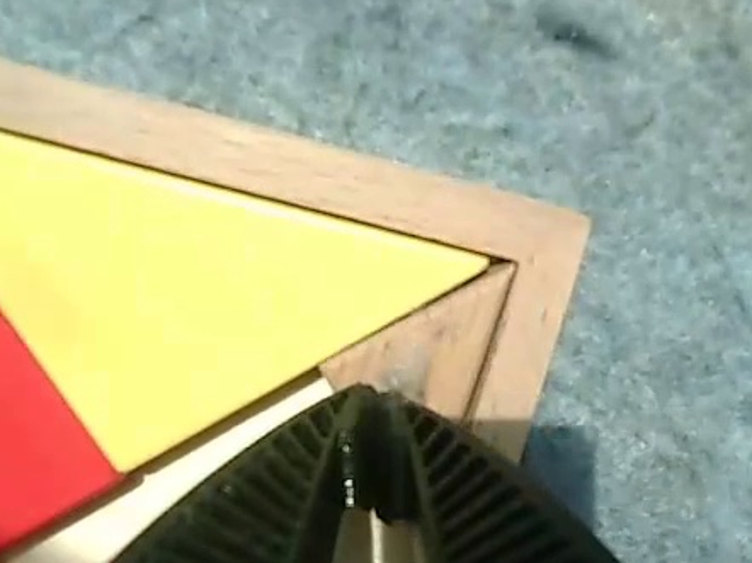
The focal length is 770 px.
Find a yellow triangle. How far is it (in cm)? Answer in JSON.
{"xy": [167, 296], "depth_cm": 11.9}
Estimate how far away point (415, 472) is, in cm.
10.3
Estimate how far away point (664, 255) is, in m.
0.126
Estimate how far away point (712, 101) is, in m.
0.122
